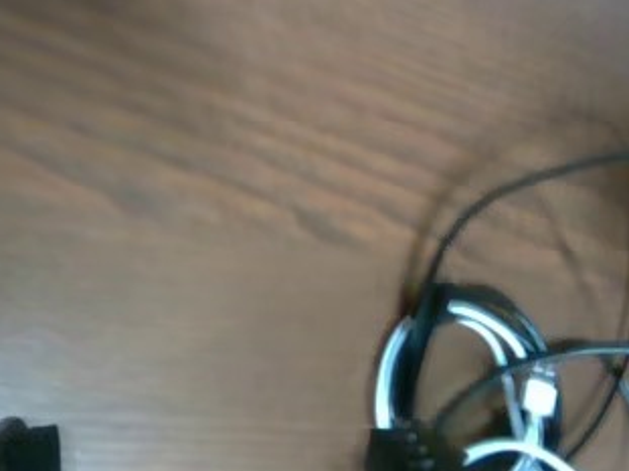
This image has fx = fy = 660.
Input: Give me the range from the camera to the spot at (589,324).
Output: 391 mm.
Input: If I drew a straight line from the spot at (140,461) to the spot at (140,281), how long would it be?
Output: 69 mm.
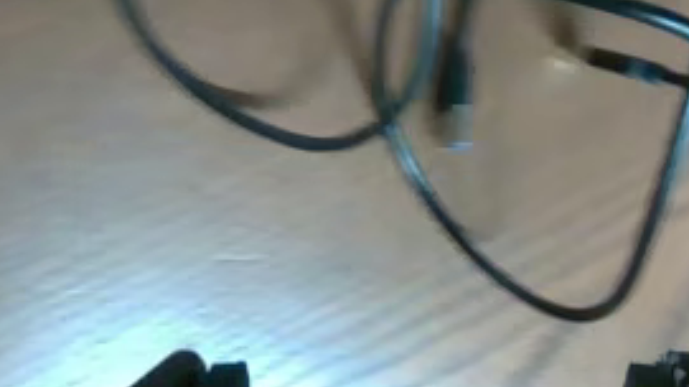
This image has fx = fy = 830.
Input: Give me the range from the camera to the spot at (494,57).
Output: 289 mm.
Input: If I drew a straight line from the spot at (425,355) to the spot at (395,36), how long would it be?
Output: 109 mm.
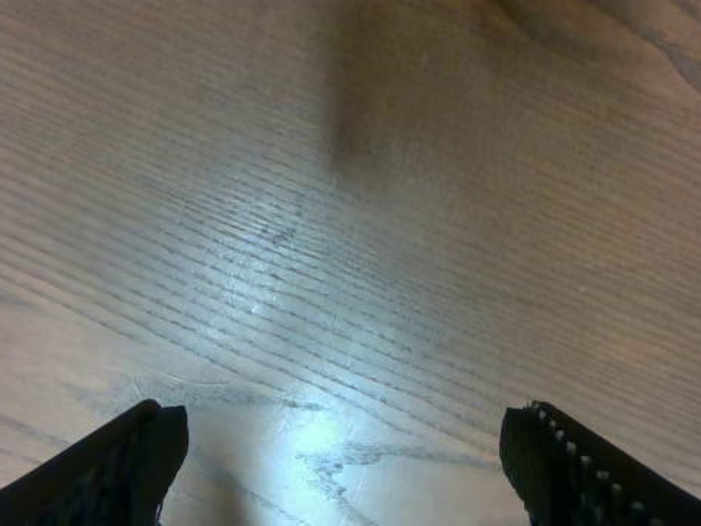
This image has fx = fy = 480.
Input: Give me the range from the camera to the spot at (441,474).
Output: 240 mm.
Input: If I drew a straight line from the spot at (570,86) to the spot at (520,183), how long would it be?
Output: 41 mm.
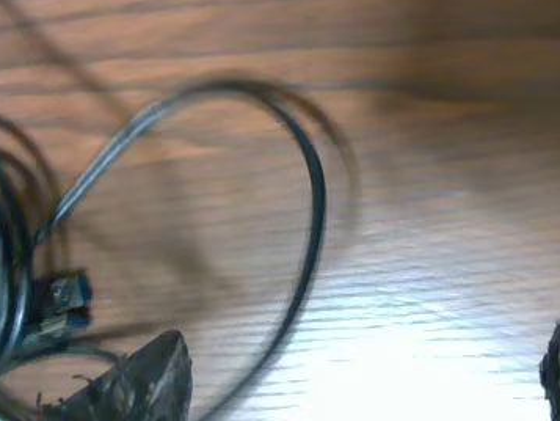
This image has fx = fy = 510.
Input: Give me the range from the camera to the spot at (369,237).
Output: 179 mm.
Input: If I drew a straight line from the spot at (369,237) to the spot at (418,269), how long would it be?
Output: 20 mm.
